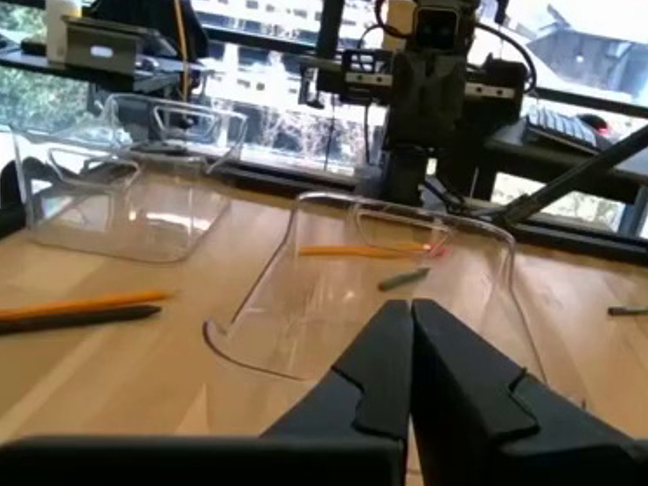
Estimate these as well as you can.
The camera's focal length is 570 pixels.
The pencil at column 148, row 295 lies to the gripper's left.
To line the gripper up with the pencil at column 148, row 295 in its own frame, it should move 0.19 m to the left and 0.15 m down.
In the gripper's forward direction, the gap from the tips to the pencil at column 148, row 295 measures 0.32 m.
